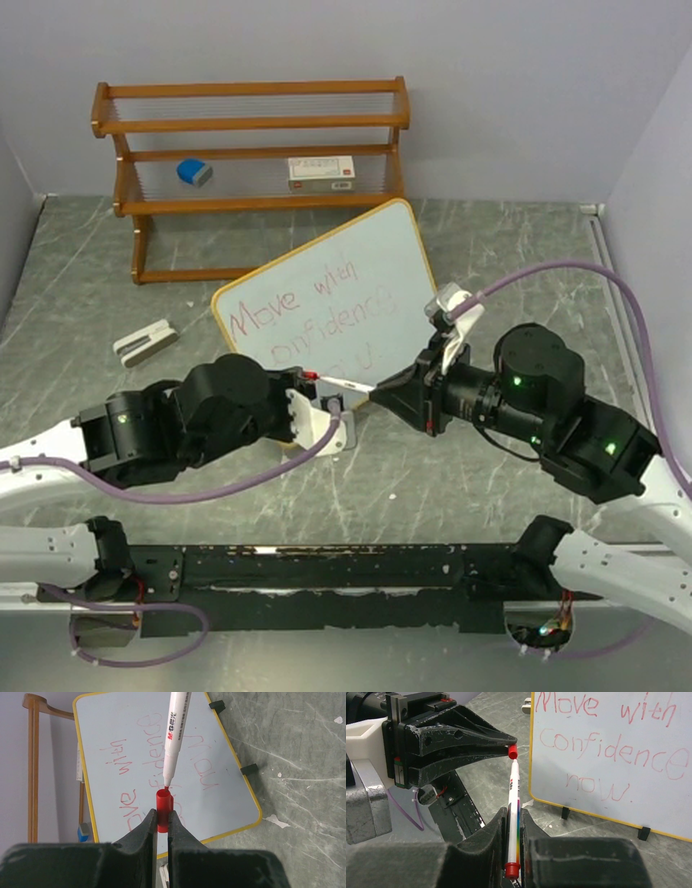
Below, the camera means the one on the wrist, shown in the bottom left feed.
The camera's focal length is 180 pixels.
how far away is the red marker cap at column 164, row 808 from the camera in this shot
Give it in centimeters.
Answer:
13.1 cm
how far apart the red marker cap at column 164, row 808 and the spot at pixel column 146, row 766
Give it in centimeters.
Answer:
19.8 cm
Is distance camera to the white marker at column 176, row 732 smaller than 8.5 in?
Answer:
yes
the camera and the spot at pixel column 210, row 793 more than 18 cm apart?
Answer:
yes
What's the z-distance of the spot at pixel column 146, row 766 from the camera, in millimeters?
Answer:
317 mm
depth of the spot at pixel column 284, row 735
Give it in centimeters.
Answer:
30.2 cm
